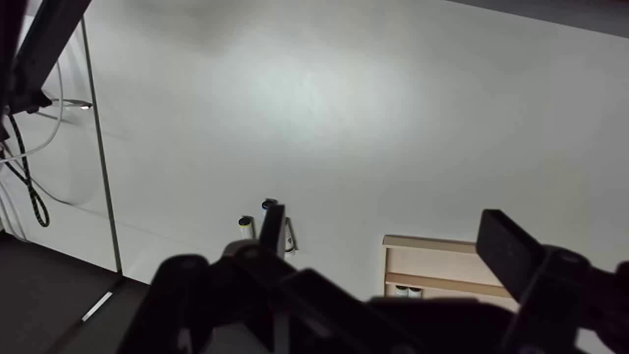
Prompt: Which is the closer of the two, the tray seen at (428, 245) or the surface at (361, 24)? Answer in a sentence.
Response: In the depth comparison of the tray seen at (428, 245) and the surface at (361, 24), the closer one is the surface at (361, 24).

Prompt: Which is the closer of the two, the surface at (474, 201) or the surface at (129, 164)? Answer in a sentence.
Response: In the depth comparison of the surface at (474, 201) and the surface at (129, 164), the closer one is the surface at (474, 201).

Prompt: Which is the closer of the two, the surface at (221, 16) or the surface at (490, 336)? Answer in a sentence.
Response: In the depth comparison of the surface at (221, 16) and the surface at (490, 336), the closer one is the surface at (490, 336).

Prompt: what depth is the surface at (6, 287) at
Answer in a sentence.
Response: The camera sees the surface at (6, 287) at a depth of 862 millimeters.

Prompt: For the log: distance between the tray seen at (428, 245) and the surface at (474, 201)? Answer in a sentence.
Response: The tray seen at (428, 245) and the surface at (474, 201) are 109 millimeters apart.

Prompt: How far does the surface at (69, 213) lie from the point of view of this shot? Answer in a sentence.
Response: From the look of it, the surface at (69, 213) is 837 millimeters from the camera.

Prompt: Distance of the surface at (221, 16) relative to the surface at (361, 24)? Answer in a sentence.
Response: Taking depth into account, the surface at (361, 24) and the surface at (221, 16) are 208 millimeters apart.

